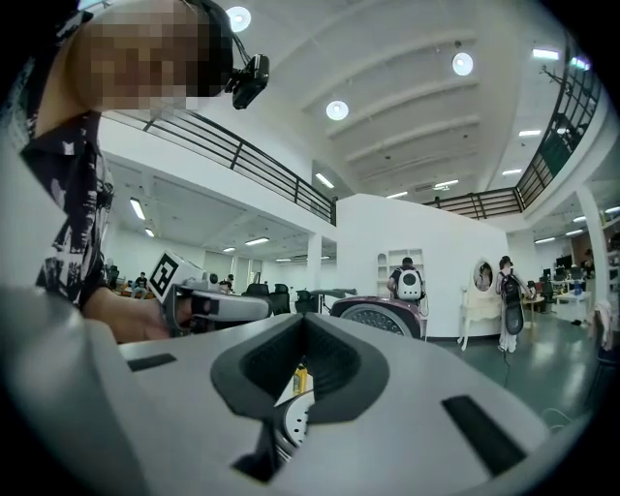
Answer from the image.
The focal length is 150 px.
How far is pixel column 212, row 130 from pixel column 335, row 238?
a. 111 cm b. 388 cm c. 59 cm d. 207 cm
b
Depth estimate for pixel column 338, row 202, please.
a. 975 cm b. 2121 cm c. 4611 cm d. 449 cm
d
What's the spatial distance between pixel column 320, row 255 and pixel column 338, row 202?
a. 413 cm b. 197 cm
b
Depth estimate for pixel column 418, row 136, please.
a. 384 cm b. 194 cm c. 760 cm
a
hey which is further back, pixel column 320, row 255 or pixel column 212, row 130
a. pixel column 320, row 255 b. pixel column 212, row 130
a
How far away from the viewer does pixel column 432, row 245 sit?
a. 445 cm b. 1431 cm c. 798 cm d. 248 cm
d
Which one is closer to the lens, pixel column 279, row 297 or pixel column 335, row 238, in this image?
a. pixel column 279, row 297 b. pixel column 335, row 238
a
